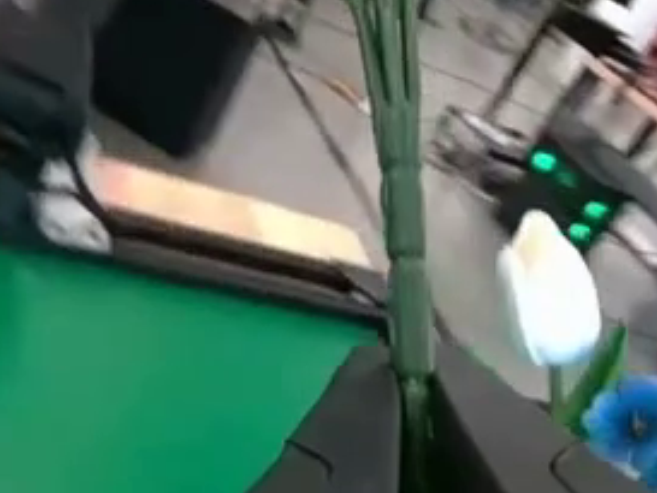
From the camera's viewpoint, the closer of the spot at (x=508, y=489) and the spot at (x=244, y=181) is the spot at (x=508, y=489).
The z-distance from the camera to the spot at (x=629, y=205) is 10.9 ft.
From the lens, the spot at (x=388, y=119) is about 0.3 ft away.
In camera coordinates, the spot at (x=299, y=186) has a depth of 9.7 ft.
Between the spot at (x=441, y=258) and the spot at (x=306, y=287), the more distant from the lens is the spot at (x=441, y=258).
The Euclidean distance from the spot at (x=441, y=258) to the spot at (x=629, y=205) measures 2.9 ft.
